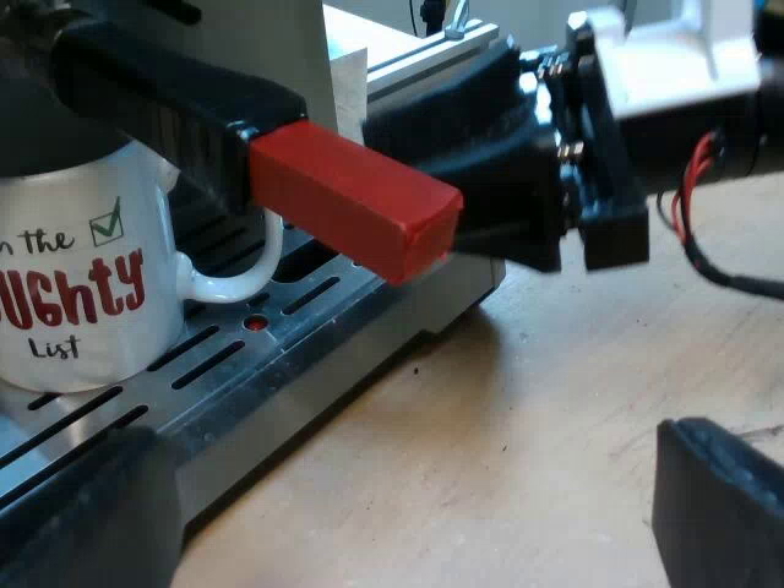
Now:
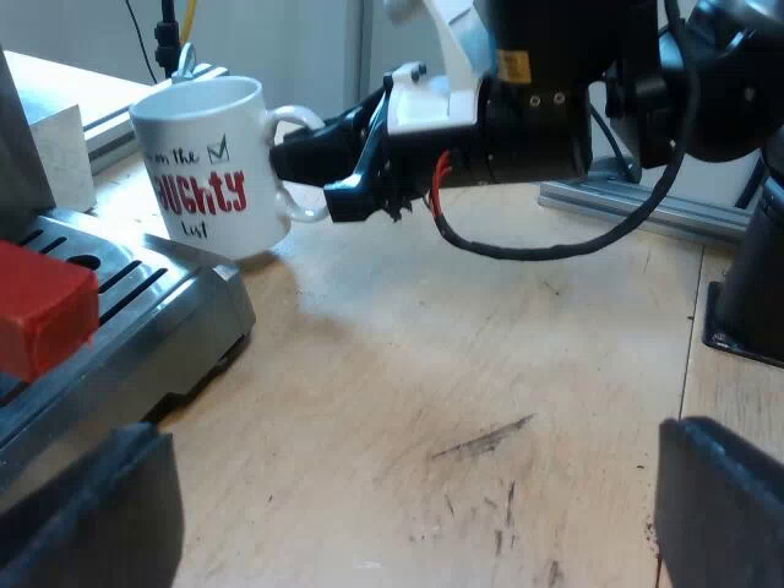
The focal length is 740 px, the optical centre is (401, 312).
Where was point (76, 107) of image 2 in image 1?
[365, 49]
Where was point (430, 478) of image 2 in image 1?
hidden
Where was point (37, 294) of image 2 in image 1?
[415, 204]
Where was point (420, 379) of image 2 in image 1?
[668, 363]
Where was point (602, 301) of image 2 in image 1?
out of view
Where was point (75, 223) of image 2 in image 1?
hidden
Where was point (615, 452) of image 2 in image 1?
out of view
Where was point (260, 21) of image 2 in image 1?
out of view
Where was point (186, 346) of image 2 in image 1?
[444, 288]
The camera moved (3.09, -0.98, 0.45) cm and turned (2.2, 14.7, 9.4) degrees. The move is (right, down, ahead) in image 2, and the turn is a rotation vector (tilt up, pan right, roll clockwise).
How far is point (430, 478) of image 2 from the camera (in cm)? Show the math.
Same point in image 1: hidden, so can't triangulate
Depth by eye ≈ 36.8 cm
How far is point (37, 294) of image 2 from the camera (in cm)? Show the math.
Same point in image 1: (415, 204)
Lens distortion: small
With the camera's turn undone = (415, 204) rotated by (-2.2, -14.7, -9.4) degrees = (207, 245)
Shift in x = 207 − 37 = 170 px
Pixels from centre = 207 − 401 = -194 px
Depth = (focal length × move right − pixels from centre × move ahead) / shift = (740 × 3.09 − (-194) × 0.45) / 170 = (2286.6 − (-87.3)) / 170 = 2373.9 / 170 = 14.0 cm
